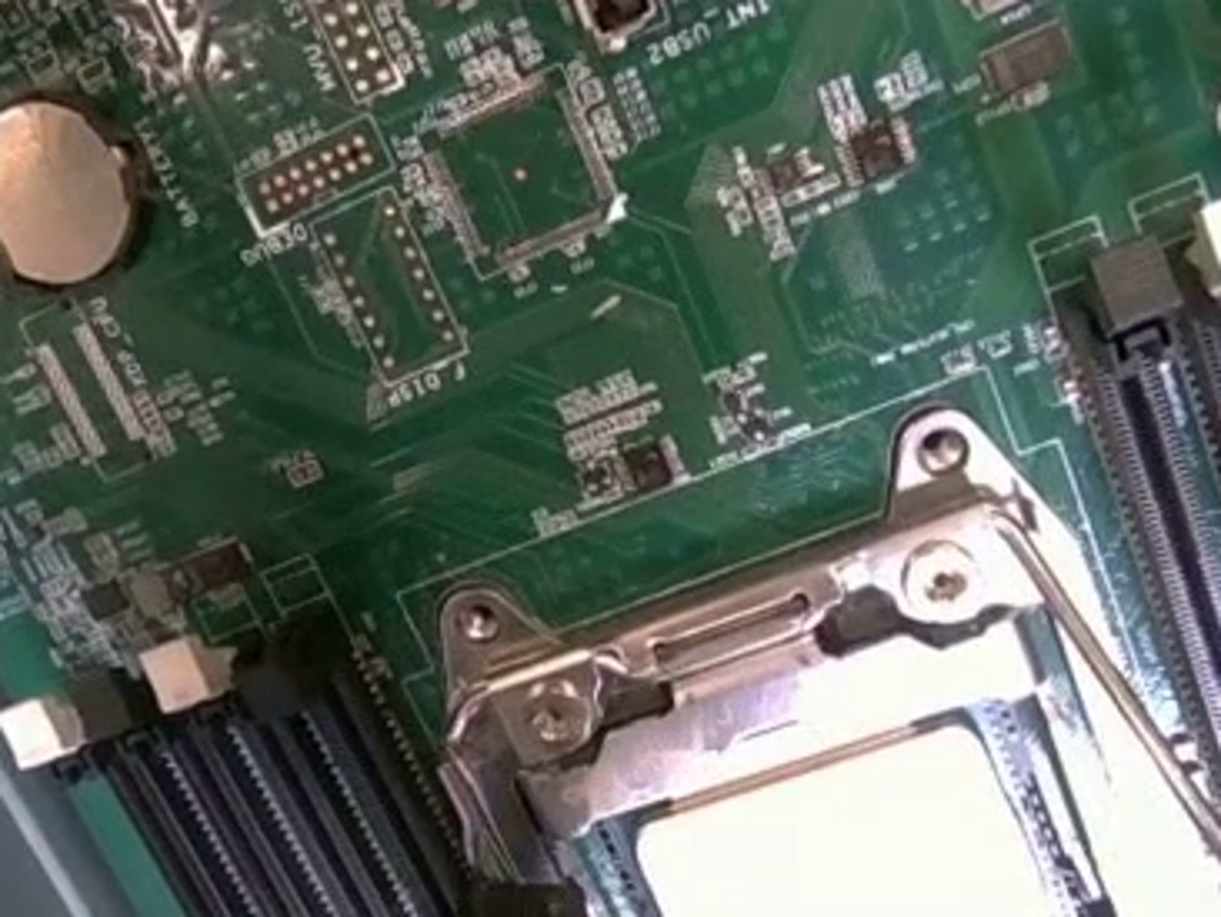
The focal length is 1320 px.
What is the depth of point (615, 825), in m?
0.163
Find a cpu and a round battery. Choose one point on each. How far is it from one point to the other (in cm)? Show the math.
Cpu: pixel (859, 878), depth ≈ 15.5 cm
Round battery: pixel (45, 195), depth ≈ 14.6 cm
Offset across the image ≈ 12.2 cm
Depth offset = 15.5 - 14.6 = 0.9 cm
Distance = √(offset across the image² + depth offset²) = √(12.2² + 0.9²) = 12.2 cm
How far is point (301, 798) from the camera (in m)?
0.170
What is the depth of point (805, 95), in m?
0.135
